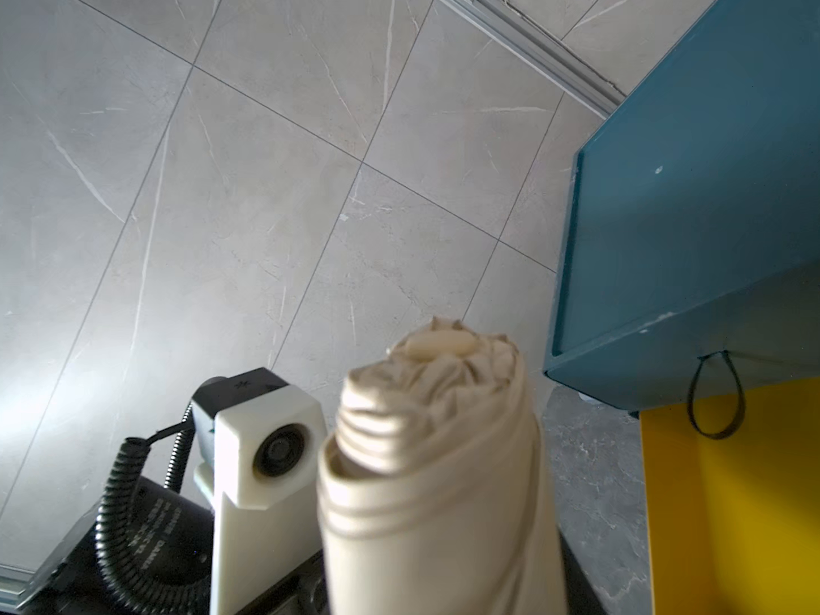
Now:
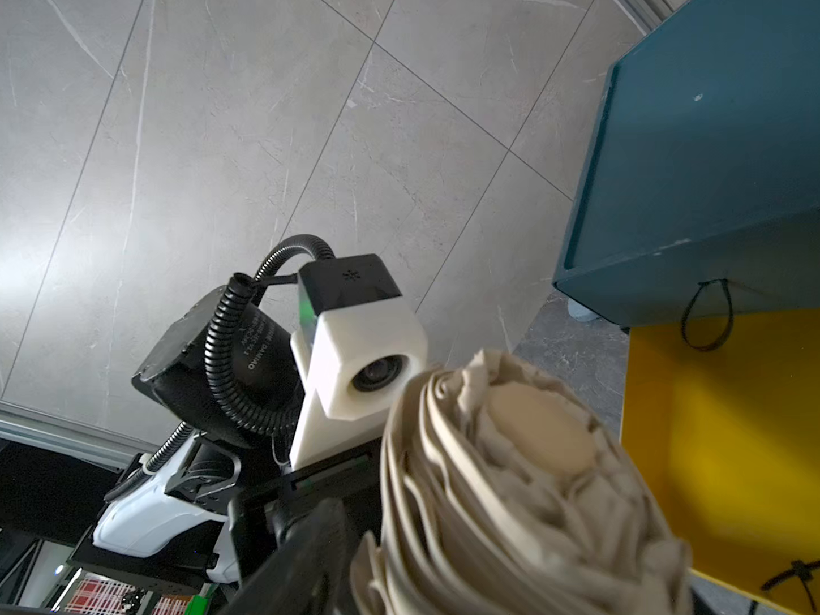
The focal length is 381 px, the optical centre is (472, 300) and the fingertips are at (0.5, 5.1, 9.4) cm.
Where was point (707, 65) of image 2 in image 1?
[662, 139]
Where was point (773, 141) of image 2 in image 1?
[742, 201]
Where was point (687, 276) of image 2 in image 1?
[685, 351]
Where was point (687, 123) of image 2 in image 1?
[655, 195]
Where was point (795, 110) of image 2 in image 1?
[757, 168]
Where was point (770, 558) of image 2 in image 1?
out of view
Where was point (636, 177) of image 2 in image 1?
[613, 253]
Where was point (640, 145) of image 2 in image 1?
[614, 222]
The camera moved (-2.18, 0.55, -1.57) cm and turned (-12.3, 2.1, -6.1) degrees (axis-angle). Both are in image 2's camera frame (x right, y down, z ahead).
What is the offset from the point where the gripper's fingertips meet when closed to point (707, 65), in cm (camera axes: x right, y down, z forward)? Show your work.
Same point in image 1: (662, 139)
Lens distortion: small, but non-square pixels can throw off triangulation
Depth by eye ≈ 22.9 cm
Right of the camera ≈ 14.2 cm
Down from the camera ≈ -13.2 cm
From the fingertips = (right, down, depth) − fingertips = (14.2, -13.2, 22.9) − (0.5, 5.1, 9.4) = (13.7, -18.3, 13.5) cm
Is that point where the fingertips would close? no
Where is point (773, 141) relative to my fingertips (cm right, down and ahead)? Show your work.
Same point in image 1: (742, 201)
Lens distortion: small, but non-square pixels can throw off triangulation
Depth by eye ≈ 17.2 cm
Right of the camera ≈ 13.7 cm
Down from the camera ≈ -6.7 cm
From the fingertips = (right, down, depth) − fingertips = (13.7, -6.7, 17.2) − (0.5, 5.1, 9.4) = (13.2, -11.8, 7.8) cm
Is that point where the fingertips would close? no
